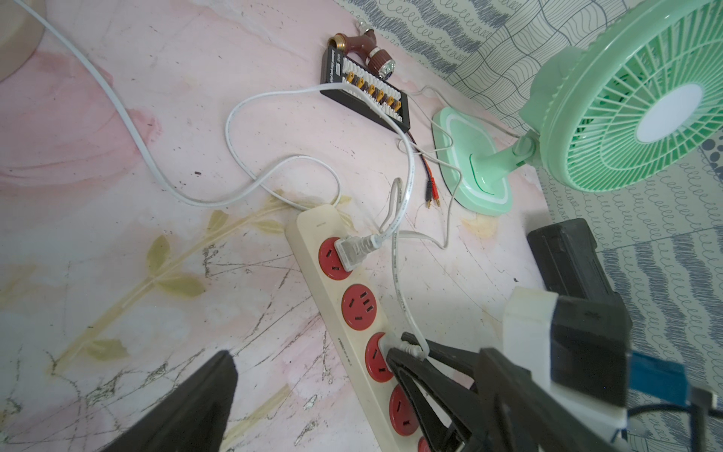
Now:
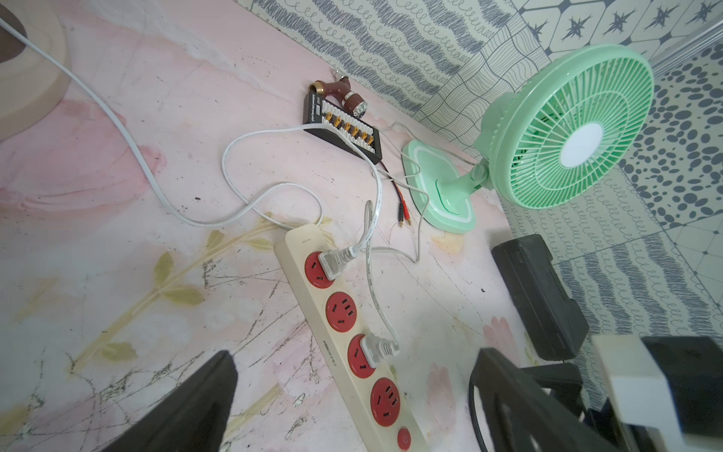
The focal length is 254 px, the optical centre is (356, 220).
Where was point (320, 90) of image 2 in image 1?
[341, 46]
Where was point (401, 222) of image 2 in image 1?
[429, 202]
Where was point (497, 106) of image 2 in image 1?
[556, 64]
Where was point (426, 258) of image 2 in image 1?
[455, 244]
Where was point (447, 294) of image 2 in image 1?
[477, 284]
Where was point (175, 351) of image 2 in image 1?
[172, 349]
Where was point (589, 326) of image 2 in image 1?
[633, 323]
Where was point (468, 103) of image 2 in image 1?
[512, 63]
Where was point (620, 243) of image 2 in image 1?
[684, 233]
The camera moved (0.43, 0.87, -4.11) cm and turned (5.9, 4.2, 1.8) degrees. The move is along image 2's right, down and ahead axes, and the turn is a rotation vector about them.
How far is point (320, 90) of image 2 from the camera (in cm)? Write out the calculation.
Same point in image 1: (341, 46)
Lens distortion: small, but non-square pixels can throw off triangulation
Depth ~ 41.0 cm
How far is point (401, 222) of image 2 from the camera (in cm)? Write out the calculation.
Same point in image 1: (429, 202)
Lens distortion: small
Corrected for the turn = (429, 202) rotated by (-5.9, -4.2, -1.8) degrees = (409, 226)
Parallax in x = 409 - 401 = 8 px, too small to triangulate
Depth ~ 42.6 cm
